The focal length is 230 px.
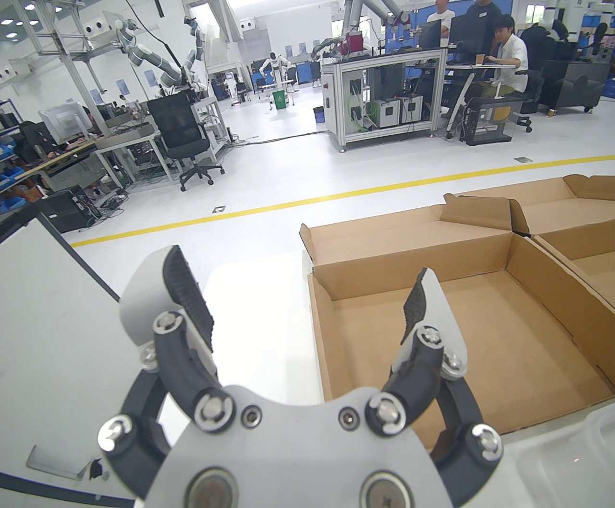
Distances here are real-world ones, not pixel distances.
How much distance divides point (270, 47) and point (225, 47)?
3.554 feet

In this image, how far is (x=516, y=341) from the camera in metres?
0.270

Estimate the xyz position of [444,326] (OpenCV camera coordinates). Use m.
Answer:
(0.056, 0.027, 0.087)

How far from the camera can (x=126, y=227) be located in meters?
2.377

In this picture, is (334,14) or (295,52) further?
(295,52)

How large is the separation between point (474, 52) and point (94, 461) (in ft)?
12.407

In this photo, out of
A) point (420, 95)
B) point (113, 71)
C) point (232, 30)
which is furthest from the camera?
point (232, 30)

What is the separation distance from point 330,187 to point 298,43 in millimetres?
5110

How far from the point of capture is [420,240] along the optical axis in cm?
37.0

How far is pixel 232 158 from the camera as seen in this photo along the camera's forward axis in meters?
3.412

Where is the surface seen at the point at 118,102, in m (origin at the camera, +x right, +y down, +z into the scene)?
(-2.939, -2.497, 3.493)

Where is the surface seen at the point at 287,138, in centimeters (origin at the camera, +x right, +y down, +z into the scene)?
(-20.4, -192.0, 368.9)

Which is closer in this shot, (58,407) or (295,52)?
(58,407)

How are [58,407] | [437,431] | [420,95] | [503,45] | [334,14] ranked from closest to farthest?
[437,431] < [58,407] < [503,45] < [420,95] < [334,14]

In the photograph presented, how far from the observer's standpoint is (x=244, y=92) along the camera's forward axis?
5806mm

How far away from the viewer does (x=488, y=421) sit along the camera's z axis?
0.217 meters

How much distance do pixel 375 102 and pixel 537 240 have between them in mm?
3115

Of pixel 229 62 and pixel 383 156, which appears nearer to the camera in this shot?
pixel 383 156

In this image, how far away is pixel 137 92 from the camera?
350.6 centimetres

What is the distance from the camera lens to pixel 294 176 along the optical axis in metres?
2.536

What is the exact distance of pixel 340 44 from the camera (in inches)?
99.76

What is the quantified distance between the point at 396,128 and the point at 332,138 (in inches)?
35.39

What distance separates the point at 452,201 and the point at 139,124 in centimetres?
392.3
